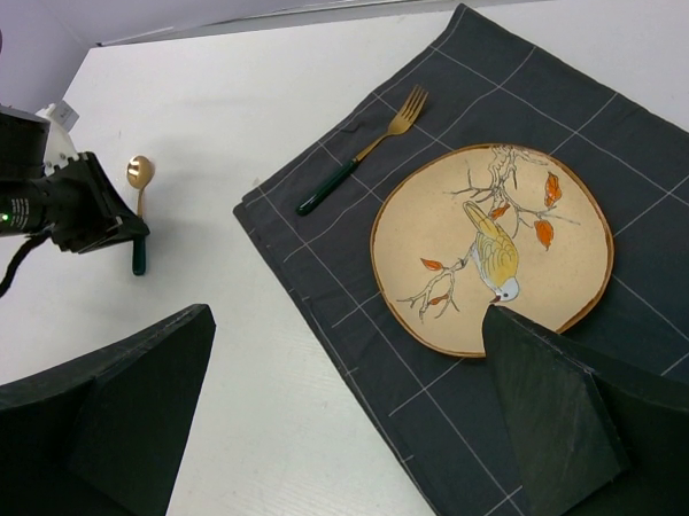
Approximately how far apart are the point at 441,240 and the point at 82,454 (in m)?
0.370

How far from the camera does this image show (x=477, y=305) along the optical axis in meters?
0.385

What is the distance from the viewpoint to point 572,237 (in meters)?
0.375

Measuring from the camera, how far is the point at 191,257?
53.4 centimetres

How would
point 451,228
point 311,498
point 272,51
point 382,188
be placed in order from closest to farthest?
point 311,498
point 451,228
point 382,188
point 272,51

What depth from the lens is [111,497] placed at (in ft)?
0.291

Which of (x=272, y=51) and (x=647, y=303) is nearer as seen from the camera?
(x=647, y=303)

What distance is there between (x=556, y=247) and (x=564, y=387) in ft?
1.048

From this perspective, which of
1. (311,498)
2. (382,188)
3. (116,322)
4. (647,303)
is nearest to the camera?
(647,303)

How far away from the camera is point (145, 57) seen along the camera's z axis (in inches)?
29.32

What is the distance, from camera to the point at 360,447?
0.384 meters

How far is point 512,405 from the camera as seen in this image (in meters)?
0.121

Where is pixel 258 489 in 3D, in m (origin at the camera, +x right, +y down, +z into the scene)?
(-0.075, 0.204, 0.400)

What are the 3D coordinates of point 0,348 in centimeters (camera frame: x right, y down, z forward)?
(-45.4, 11.9, 59.3)

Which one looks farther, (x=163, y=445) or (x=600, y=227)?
(x=600, y=227)

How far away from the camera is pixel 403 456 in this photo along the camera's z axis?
365mm

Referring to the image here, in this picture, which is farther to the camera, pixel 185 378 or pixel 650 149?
pixel 650 149

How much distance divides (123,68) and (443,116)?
1.904ft

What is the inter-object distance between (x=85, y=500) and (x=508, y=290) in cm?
35.2

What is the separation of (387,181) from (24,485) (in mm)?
429

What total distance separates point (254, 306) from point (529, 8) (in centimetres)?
45.1

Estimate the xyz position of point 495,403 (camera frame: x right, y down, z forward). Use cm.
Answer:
(11.9, 11.4, 35.6)

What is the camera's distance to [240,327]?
471 mm
